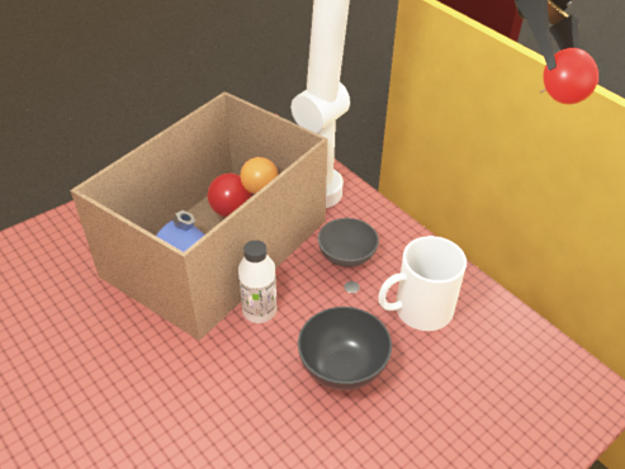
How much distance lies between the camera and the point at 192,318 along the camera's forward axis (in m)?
0.903

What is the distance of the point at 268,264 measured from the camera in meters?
0.894

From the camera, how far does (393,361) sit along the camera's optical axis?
2.977 ft

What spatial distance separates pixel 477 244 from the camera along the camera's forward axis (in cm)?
152.5

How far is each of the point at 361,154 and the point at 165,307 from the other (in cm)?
150.6

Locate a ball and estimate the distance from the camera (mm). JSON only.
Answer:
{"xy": [257, 174], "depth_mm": 991}

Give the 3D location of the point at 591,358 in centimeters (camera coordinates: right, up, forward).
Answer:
(39.5, -17.5, 91.2)

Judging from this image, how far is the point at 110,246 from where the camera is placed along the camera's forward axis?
92.3 cm

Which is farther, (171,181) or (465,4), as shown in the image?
(465,4)

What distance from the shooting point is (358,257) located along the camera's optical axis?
1.042 meters

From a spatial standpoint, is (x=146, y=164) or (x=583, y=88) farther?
(x=146, y=164)

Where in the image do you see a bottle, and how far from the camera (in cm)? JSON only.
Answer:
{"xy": [257, 283], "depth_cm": 89.4}

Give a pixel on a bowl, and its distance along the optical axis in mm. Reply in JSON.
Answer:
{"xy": [347, 241], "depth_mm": 1066}

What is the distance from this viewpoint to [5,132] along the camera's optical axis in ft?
7.843

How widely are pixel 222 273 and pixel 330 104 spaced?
30.2 centimetres

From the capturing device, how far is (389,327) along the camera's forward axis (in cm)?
94.9

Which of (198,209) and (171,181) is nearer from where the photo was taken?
(171,181)

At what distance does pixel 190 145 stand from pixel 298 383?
1.349ft

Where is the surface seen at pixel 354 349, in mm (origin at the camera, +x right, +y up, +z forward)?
(58, -159, 916)

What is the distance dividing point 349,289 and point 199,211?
0.295m
